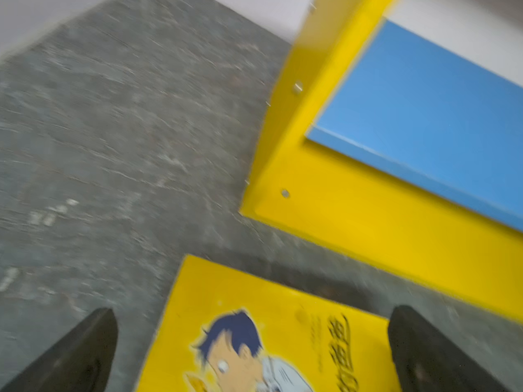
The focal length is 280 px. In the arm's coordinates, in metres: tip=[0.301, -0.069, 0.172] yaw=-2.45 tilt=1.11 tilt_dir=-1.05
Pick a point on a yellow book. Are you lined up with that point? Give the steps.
Yellow book: pixel (209, 299)
Going straight down, the gripper lands at: (182, 356)
Gap right in the picture ~ 0.017 m
Gap up in the picture ~ 0.036 m
Picture right, in the arm's axes = (cos(yaw), sin(yaw)) = (cos(-2.45), sin(-2.45)) = (-0.770, -0.638)
Picture up, in the arm's axes = (-sin(yaw), cos(yaw)) = (0.638, -0.770)
Move = gap right * picture right + gap up * picture up = 0.017 * (-0.770, -0.638) + 0.036 * (0.638, -0.770) = (0.010, -0.039) m
Target = tip + move = (0.301, -0.069) + (0.010, -0.039) = (0.311, -0.108) m
Length of the move = sqrt(0.010**2 + (-0.039)**2) = 0.040 m
Lined up (within 0.02 m)? 0.040 >= 0.02, so no
